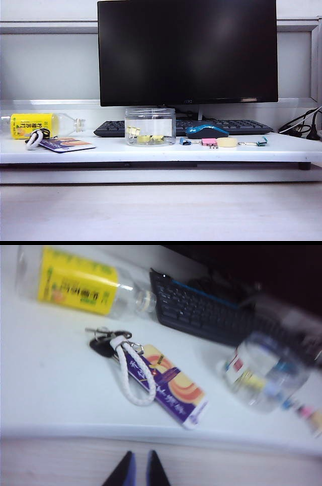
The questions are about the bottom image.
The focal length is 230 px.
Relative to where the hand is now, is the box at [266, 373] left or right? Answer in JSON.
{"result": "right"}
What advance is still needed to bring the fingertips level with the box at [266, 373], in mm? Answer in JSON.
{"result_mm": 194}
